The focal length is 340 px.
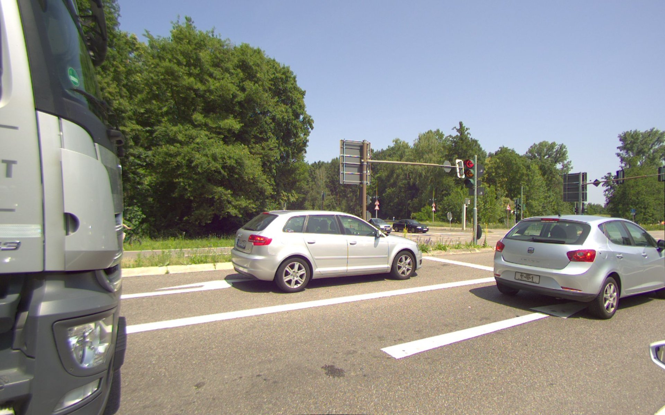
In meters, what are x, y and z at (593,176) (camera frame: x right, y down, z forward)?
(27.87, -3.45, 36.82)

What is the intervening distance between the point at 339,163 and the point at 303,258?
17.5 m

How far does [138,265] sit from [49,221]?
6.41 metres

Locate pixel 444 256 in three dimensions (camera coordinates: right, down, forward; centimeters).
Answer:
(339, 138, 1058)

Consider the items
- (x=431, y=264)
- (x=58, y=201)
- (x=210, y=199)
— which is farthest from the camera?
(x=210, y=199)

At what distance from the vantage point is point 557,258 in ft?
16.3

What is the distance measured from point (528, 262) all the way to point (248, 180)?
21.6 meters

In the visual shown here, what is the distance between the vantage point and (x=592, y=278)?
15.7ft

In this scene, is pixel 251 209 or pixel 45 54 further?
pixel 251 209

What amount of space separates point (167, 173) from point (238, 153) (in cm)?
471

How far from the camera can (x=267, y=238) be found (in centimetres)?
593

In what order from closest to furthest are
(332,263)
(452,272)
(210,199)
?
(332,263) < (452,272) < (210,199)

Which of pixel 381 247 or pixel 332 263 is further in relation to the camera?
pixel 381 247

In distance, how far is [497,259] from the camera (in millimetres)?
5673

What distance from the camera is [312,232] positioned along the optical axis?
626cm

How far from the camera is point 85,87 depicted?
5.42 feet

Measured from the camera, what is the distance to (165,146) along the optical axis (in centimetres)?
2015

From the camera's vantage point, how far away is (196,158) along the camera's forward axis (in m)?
19.8

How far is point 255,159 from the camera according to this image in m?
24.5

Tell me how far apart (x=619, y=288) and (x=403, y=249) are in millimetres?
3621

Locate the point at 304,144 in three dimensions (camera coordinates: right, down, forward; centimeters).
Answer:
(-290, -609, 3308)

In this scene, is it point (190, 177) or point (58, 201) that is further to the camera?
point (190, 177)

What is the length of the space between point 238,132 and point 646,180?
300ft
